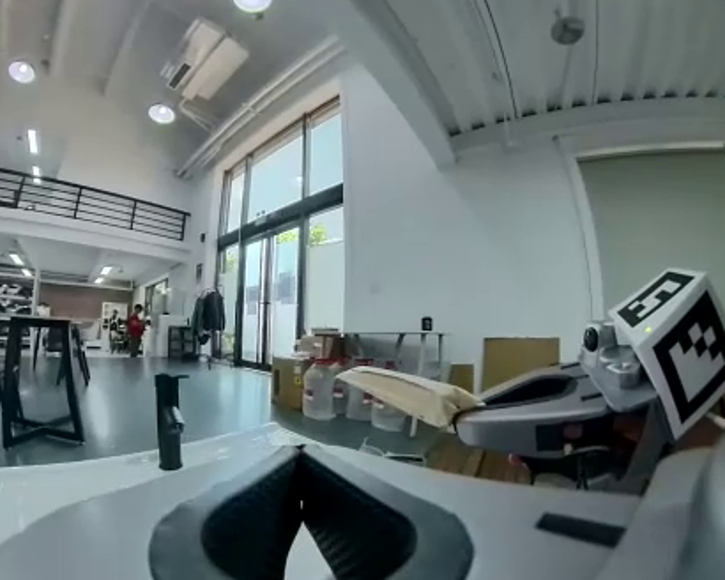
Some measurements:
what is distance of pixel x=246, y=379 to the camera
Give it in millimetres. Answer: Approximately 3421mm
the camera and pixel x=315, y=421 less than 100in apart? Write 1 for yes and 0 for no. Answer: 1
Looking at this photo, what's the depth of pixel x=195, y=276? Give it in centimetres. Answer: Approximately 500.5cm
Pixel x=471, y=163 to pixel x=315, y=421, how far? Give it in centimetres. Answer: Approximately 269.6cm
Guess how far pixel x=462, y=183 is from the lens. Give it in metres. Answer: Approximately 2.486m
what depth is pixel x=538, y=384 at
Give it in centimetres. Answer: Approximately 19.5cm
